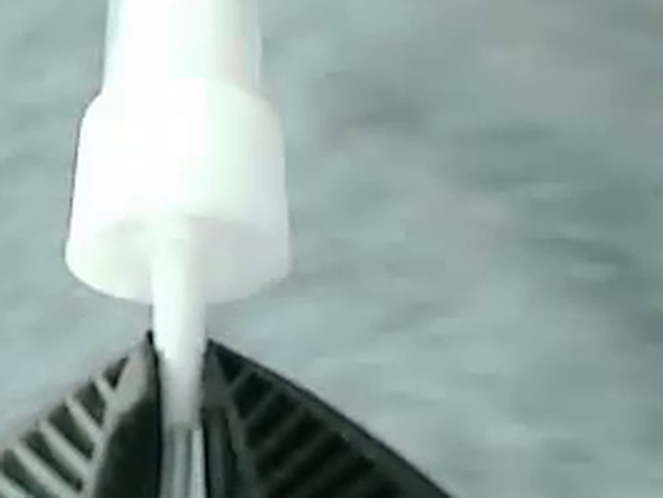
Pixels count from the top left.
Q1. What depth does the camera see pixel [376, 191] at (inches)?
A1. It's roughly 8.2 inches from the lens.

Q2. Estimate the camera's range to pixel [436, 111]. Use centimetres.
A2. That's 20.5 centimetres.

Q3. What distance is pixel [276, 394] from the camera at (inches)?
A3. Approximately 4.8 inches.

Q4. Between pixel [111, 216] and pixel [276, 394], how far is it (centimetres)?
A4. That's roughly 3.0 centimetres.

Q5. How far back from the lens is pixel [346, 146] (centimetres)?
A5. Looks like 20.9 centimetres.

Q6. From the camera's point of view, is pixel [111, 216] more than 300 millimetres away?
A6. No

